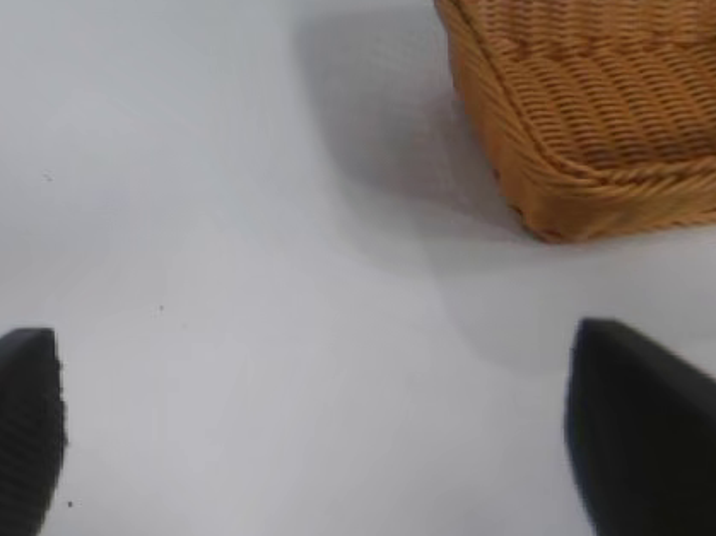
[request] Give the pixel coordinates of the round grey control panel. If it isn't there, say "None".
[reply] None
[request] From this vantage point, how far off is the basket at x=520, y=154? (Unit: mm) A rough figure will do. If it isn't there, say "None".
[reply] 401 millimeters.
